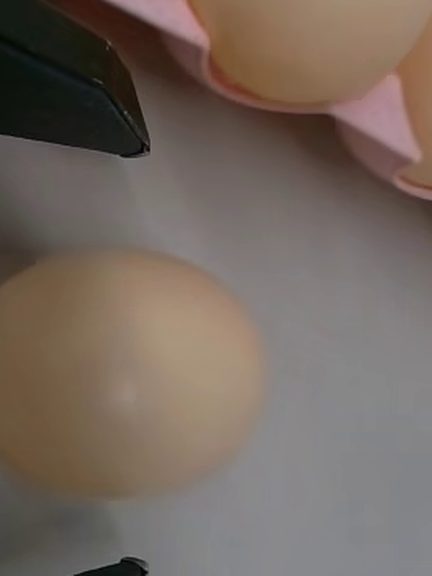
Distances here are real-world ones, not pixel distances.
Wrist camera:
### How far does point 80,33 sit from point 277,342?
They're about 7.8 cm apart.

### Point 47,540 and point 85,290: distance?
4.8 cm

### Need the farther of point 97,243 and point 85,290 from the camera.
Point 97,243.

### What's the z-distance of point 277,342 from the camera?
The camera is 13.3 cm from point 277,342.

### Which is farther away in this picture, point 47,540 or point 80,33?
It would be point 47,540.

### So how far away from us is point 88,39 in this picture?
The depth is 7.8 cm.

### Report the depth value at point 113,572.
That's 9.4 cm.

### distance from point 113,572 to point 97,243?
Best guess: 5.4 cm.

